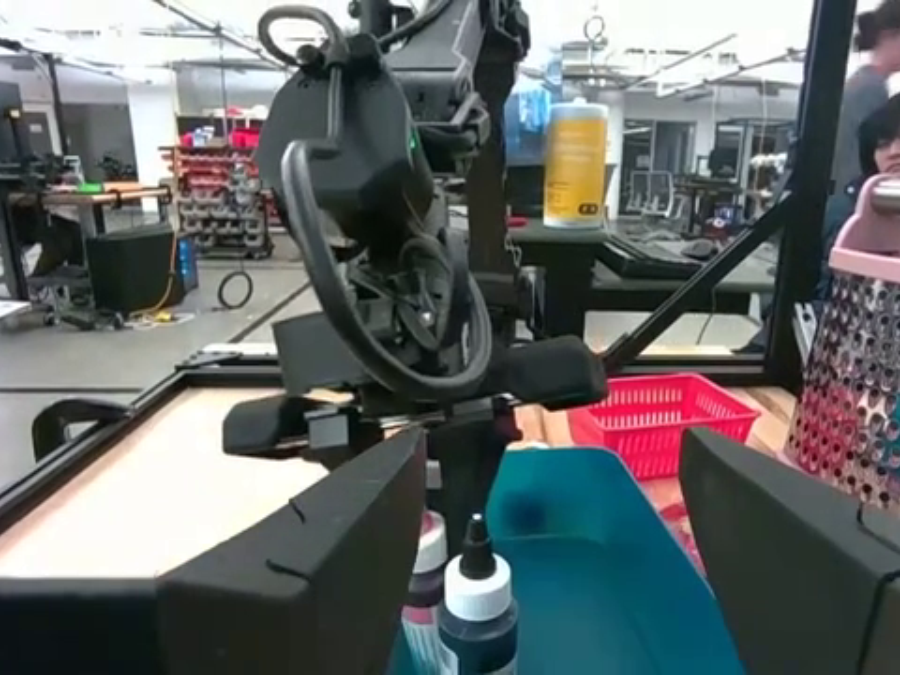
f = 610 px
Tell me the gap between the fingertips and the bottle at x=475, y=612.
155 mm
